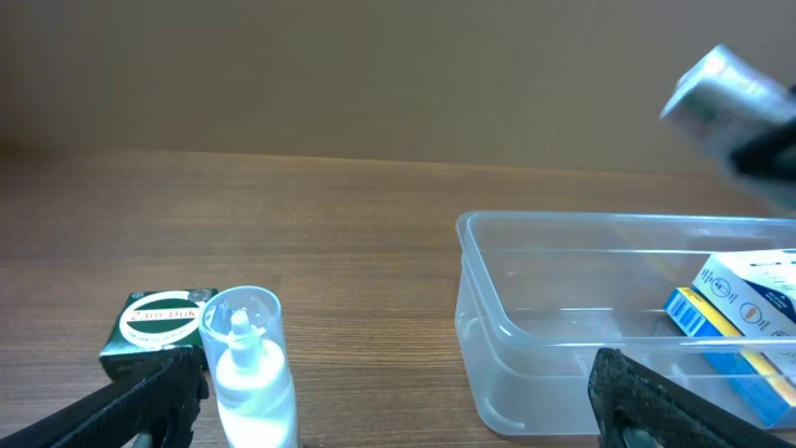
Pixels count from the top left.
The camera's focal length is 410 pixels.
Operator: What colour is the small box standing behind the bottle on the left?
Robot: Dark green and white
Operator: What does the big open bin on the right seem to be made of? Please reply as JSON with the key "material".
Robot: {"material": "clear plastic"}
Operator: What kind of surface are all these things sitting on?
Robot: A brown wood-grain tabletop
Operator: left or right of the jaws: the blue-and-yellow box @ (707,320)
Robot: right
